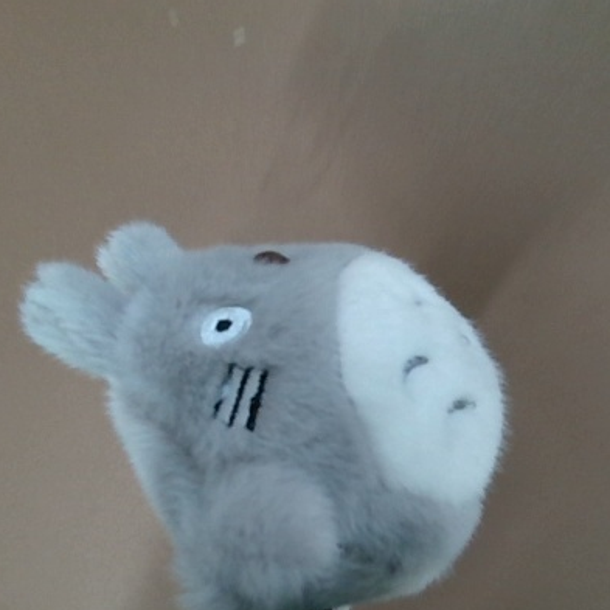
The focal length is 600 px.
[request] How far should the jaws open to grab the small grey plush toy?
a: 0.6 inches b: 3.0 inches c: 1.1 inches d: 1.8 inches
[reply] b
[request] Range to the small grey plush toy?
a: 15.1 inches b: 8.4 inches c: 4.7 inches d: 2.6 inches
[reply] c
